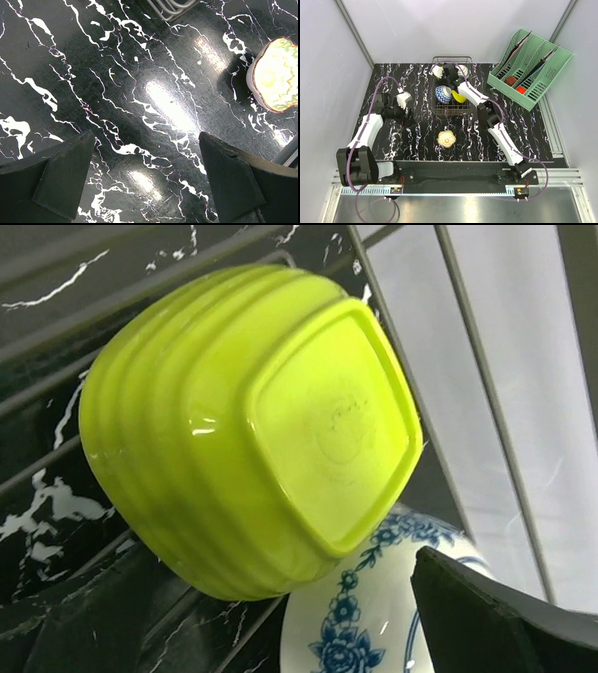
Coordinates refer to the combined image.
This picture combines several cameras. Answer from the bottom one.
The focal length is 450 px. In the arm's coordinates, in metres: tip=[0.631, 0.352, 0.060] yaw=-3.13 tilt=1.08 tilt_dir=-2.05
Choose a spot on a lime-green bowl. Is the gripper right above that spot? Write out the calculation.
Lime-green bowl: pixel (248, 427)
Going straight down, the gripper lands at: (281, 557)
Offset right in the image ≈ -0.039 m
Offset up in the image ≈ 0.034 m
Image right, in the arm's axes = (cos(yaw), sin(yaw)) = (cos(-3.13), sin(-3.13)) = (-1.000, -0.012)
Image up, in the arm's axes = (-sin(yaw), cos(yaw)) = (0.012, -1.000)
Move = offset right × image right + offset up × image up = -0.039 × (-1.000, -0.012) + 0.034 × (0.012, -1.000) = (0.039, -0.034) m
New position = tip + move = (0.631, 0.352) + (0.039, -0.034) = (0.670, 0.318) m
Length of the move = √(0.039² + (-0.034)²) = 0.052 m
Lined up (within 0.02 m)? 0.052 ≥ 0.02, so no
